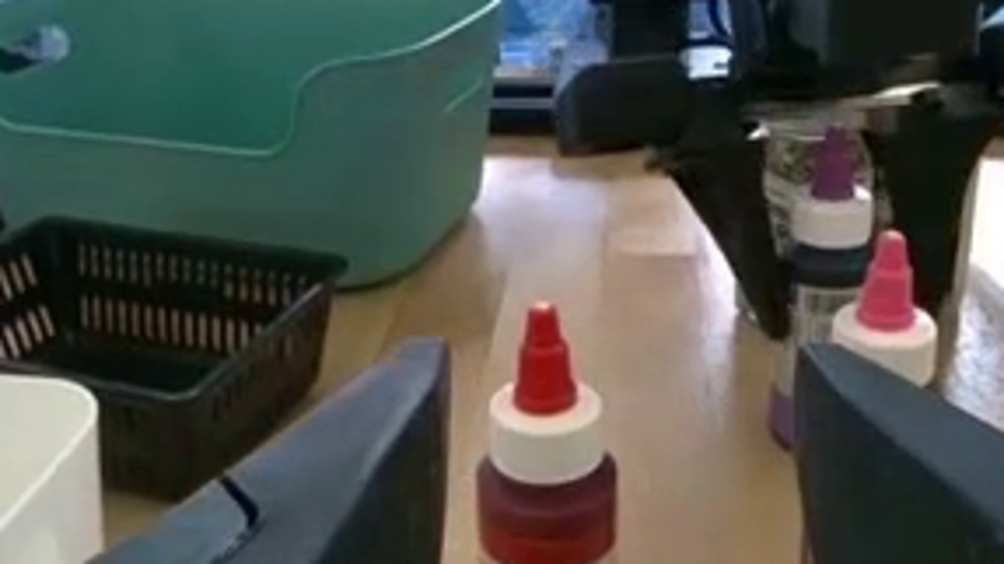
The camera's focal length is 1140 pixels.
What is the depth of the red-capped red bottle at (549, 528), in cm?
27.6
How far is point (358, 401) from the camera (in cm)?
9.0
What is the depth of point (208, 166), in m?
0.53
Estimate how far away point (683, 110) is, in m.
0.38
